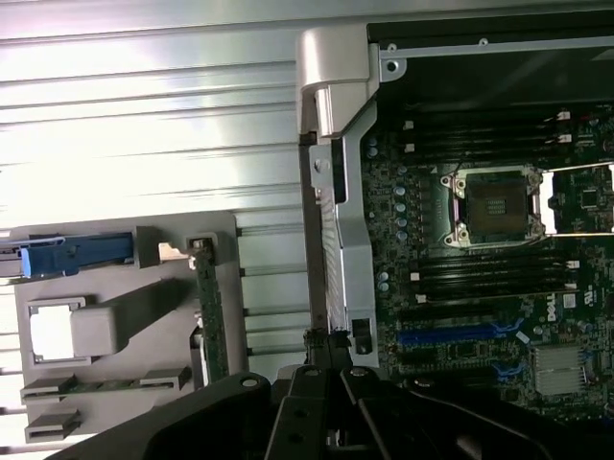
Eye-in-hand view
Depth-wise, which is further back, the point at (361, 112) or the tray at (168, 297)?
The tray at (168, 297).
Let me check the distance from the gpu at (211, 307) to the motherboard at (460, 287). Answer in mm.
About 228 millimetres.
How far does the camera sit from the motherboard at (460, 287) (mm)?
About 354 millimetres.
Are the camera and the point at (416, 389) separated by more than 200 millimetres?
Nope.
